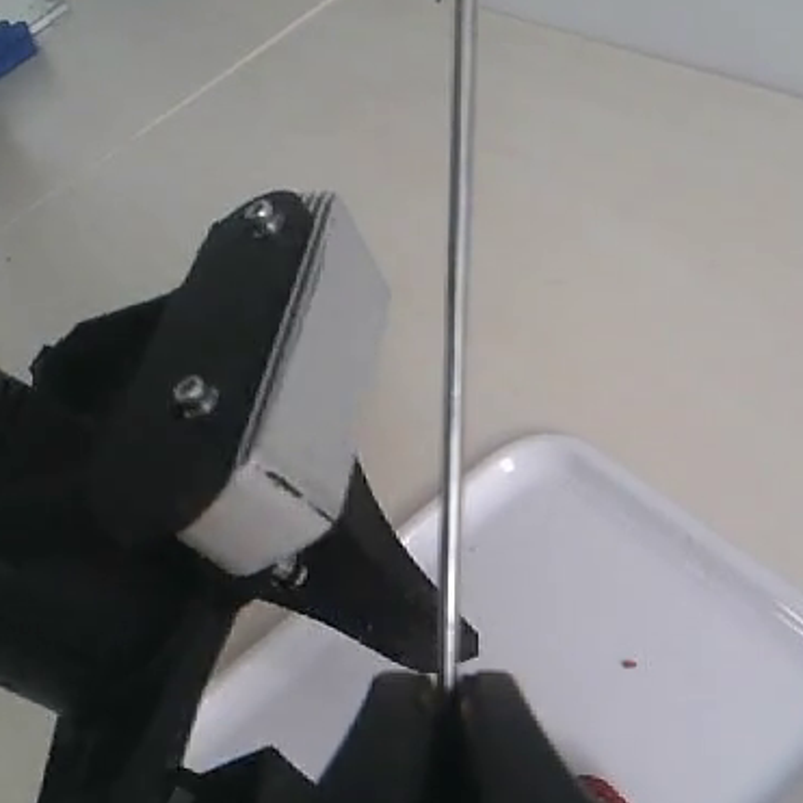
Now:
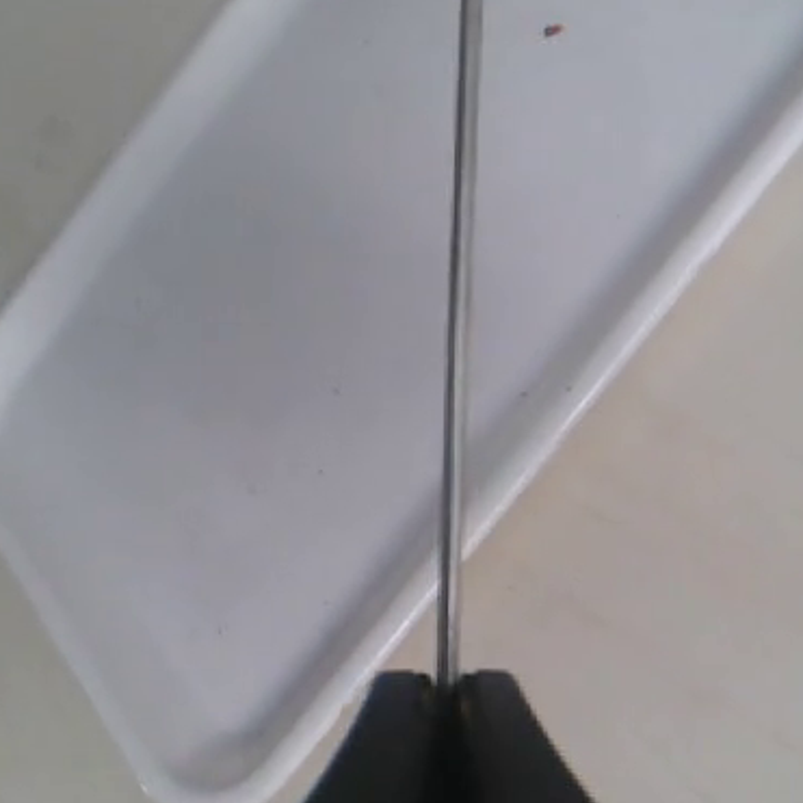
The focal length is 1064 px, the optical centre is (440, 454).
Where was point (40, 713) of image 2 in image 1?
out of view
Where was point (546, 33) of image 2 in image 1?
[624, 665]
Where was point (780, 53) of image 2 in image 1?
out of view
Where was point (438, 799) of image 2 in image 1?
on the gripper
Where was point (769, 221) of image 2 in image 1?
out of view
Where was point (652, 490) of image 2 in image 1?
out of view
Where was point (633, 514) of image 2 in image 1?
out of view
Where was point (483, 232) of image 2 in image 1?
out of view
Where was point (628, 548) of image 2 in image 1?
out of view
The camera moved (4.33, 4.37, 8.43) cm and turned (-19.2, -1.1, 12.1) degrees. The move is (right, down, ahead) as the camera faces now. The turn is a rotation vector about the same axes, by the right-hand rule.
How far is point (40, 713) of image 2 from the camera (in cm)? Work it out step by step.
Same point in image 1: out of view, so can't triangulate
Depth ≈ 30.6 cm
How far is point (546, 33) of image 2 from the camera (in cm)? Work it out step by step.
Same point in image 1: (624, 665)
Lens distortion: small
With the camera's turn undone = (624, 665) rotated by (19.2, 1.1, -12.1) degrees = (647, 262)
Disparity in y = 262 - 33 = 229 px
Pixels from centre = 262 - 454 = -192 px
Depth = (focal length · move down - pixels from centre · move ahead) / disparity = (1064 · 4.37 - (-192) · 8.43) / 229 = (4649.68 - (-1618.56)) / 229 = 6268.24 / 229 = 27.4 cm
